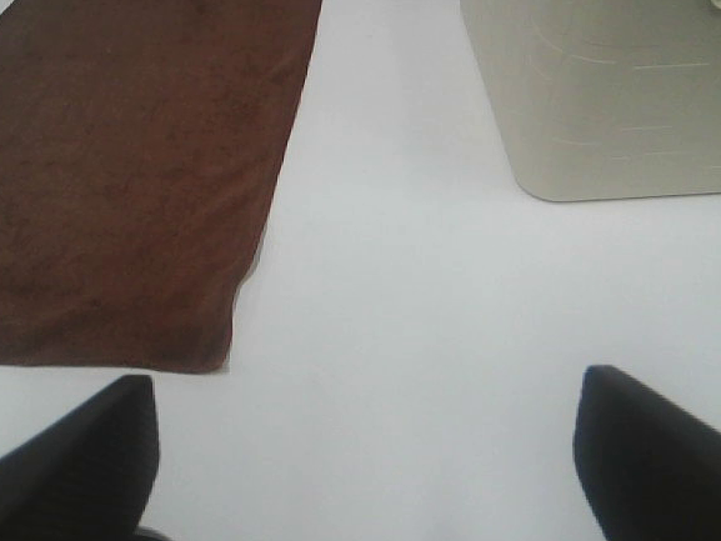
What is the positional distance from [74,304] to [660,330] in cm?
36.6

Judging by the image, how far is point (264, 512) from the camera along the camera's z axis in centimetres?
33.2

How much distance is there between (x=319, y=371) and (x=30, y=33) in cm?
41.5

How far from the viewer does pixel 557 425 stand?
35.8 centimetres

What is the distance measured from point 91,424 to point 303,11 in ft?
1.82

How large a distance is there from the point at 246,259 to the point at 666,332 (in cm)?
27.1

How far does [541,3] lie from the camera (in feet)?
1.18

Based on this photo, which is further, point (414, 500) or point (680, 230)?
point (680, 230)

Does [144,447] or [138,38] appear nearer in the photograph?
[144,447]

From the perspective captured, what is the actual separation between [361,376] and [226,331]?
8.7 centimetres

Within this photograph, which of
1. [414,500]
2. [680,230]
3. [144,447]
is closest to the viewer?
[144,447]

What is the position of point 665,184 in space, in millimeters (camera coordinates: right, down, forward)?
(215, -61, 442)

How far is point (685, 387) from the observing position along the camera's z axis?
1.221 ft

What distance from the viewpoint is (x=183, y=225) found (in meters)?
0.43

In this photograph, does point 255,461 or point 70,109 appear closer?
point 255,461

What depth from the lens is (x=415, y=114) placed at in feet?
1.68

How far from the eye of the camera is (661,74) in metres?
0.35

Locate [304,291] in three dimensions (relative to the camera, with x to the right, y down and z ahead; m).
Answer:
(-0.037, 0.014, 0.411)

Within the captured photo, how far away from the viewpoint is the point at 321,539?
324mm

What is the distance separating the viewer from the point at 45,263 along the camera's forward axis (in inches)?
16.11

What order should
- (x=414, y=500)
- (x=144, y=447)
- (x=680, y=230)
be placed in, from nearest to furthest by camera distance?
(x=144, y=447) → (x=414, y=500) → (x=680, y=230)

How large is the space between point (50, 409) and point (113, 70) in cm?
29.0

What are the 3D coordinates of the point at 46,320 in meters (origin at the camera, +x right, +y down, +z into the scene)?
(-0.192, 0.030, 0.387)
